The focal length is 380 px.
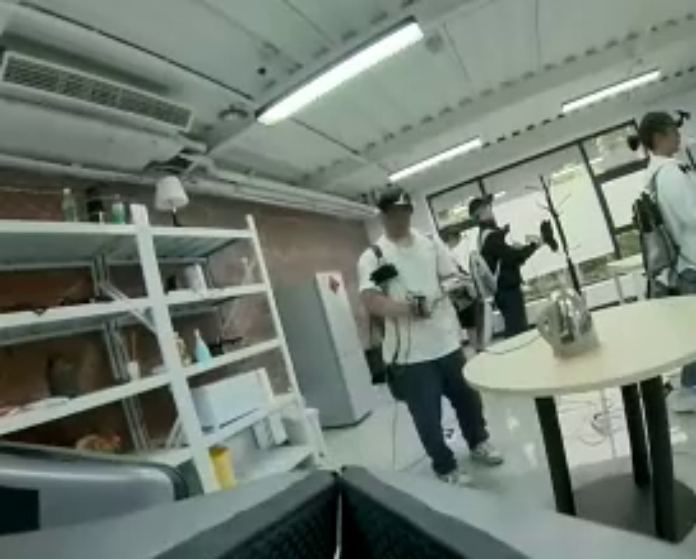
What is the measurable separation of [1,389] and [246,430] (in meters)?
1.95

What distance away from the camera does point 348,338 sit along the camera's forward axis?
13.036ft

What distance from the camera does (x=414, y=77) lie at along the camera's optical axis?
3366mm

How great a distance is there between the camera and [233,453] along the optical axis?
9.778 feet

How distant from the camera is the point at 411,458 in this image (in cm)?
251.7

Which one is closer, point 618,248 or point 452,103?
point 452,103

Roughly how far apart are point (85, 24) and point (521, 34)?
3.38m

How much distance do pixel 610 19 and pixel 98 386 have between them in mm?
5278

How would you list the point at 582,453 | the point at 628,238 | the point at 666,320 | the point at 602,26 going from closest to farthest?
the point at 666,320, the point at 582,453, the point at 602,26, the point at 628,238

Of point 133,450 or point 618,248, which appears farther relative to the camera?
point 618,248

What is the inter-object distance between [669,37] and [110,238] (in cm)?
550.7

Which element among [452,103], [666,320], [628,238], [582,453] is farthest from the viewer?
[628,238]

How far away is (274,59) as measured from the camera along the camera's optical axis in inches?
101.59

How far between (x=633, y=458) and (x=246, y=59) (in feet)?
10.64

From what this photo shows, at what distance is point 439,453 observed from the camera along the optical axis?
2.08 meters

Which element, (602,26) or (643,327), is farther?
(602,26)

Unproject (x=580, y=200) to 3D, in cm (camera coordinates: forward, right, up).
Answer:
(531.3, 352.8, 120.8)

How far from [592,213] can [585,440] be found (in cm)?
450.2

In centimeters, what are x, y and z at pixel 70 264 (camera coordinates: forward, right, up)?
(223.9, -185.1, 10.7)

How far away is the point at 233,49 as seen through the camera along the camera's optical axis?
7.655ft

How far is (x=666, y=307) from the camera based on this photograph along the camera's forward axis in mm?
1267

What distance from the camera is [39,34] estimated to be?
5.163 ft

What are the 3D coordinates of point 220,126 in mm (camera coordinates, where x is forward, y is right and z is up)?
(3130, -1103, 1333)
